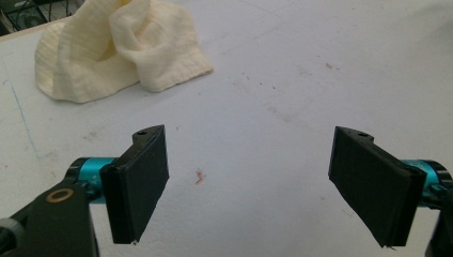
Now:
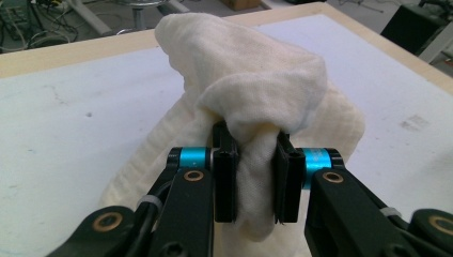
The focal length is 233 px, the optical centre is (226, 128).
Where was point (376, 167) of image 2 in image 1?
[353, 23]
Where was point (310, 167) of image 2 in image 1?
on the gripper
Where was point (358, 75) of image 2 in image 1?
out of view
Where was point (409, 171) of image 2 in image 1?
[384, 21]
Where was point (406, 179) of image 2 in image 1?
[381, 25]
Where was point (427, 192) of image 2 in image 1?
[401, 29]
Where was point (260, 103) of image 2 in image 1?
out of view
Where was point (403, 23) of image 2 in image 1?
out of view
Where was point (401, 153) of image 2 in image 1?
[376, 13]
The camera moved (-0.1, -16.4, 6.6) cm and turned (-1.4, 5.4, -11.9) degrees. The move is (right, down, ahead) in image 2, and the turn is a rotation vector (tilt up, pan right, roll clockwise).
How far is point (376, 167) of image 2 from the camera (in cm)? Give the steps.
Match in image 1: (353, 23)
Lens distortion: small
Without the rotation = (353, 23) rotated by (1.4, -5.4, 11.9) degrees = (345, 47)
Disparity in y = 47 - 167 = -120 px
Pixels from centre = 47 - 128 = -81 px
Depth = (focal length · move down - pixels from centre · move ahead) / disparity = (233 · (-16.4) - (-81) · 6.6) / (-120) = (-3821.2 - (-534.6)) / (-120) = -3286.6 / (-120) = 27.4 cm
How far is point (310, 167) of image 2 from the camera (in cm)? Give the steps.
Match in image 1: it moves with the camera, so can't triangulate
Depth by eye ≈ 7.8 cm
